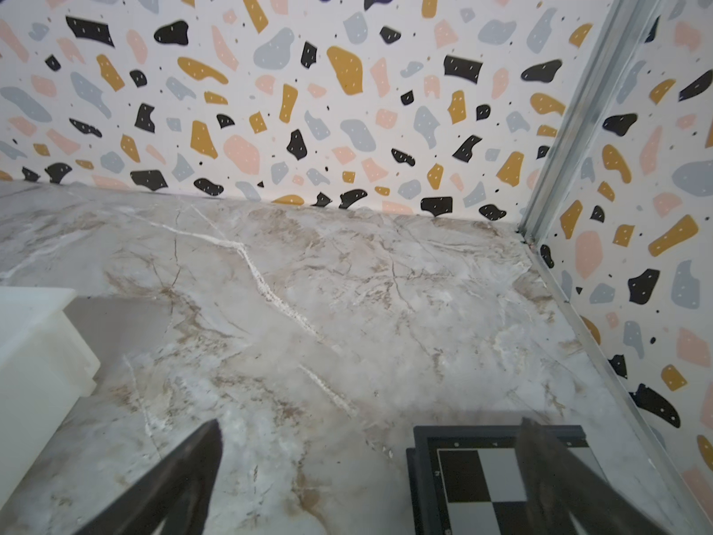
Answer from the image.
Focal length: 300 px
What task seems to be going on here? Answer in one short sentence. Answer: The gripper seems to be over or near a framed checkered board, perhaps about to pick it up, though the exact task isn't clear.
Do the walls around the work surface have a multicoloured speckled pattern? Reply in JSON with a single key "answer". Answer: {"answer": "yes"}
What's the camera's distance to pixel (158,257) (inches)? Answer: The distance between the lens and pixel (158,257) is 15.1 inches.
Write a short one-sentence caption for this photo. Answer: A gripper's view of a marbled surface with a white container on the left and a dark-framed checkered board at the bottom.
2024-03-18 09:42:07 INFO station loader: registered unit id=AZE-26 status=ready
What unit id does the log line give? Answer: AZE-26
Which is the more distant of pixel (177,102) and the black-and-white checkerboard at pixel (481,477)? Answer: Of pixel (177,102) and the black-and-white checkerboard at pixel (481,477), the one farther from the camera is pixel (177,102).
